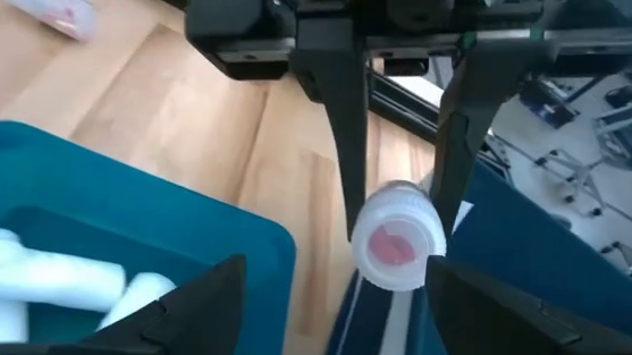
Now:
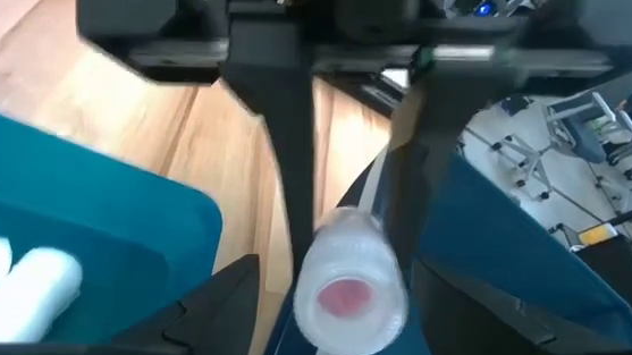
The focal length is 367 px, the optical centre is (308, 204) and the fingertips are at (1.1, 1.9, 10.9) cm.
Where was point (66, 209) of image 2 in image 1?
[162, 238]
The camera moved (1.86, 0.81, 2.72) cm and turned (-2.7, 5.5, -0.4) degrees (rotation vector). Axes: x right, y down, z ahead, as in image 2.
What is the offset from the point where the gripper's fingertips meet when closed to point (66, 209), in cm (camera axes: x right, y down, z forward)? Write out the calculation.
In image 1: (162, 238)
Lens distortion: small
With the camera's turn undone = (162, 238) rotated by (2.7, -5.5, 0.4) degrees = (120, 221)
Parallax in x = 120 - 66 = 54 px
Pixels from centre = 120 - 308 = -188 px
Depth = (focal length × move right - pixels from centre × move ahead) / parallax = (367 × 1.86 - (-188) × 2.72) / 54 = (682.62 - (-511.36)) / 54 = 1193.98 / 54 = 22.1 cm
Right of the camera ≈ -14.8 cm
Down from the camera ≈ 0.3 cm
From the fingertips = (right, down, depth) - fingertips = (-14.8, 0.3, 22.1) - (1.1, 1.9, 10.9) = (-15.9, -1.6, 11.2) cm
If I closed now, would that point be between the fingertips? no
